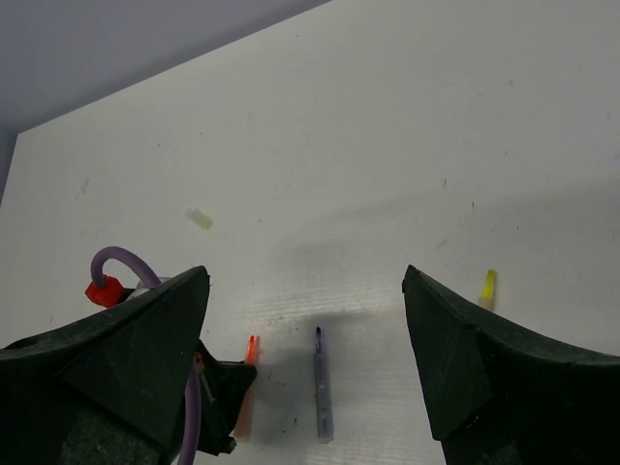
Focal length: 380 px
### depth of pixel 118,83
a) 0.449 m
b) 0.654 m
b) 0.654 m

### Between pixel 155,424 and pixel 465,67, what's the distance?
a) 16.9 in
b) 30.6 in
a) 16.9 in

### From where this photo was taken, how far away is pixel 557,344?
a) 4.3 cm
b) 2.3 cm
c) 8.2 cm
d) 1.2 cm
c) 8.2 cm

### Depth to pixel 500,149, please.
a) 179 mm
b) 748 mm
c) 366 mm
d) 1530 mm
c) 366 mm

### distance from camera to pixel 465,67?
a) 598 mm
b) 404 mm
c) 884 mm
b) 404 mm

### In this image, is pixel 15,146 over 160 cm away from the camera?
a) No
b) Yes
a) No

